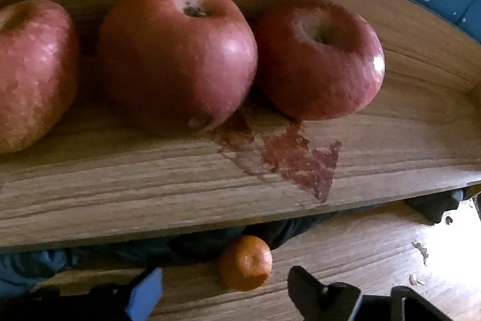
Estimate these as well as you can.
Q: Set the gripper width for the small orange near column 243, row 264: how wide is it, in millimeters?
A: The small orange near column 243, row 264: about 32 mm.
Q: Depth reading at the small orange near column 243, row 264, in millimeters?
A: That's 153 mm.
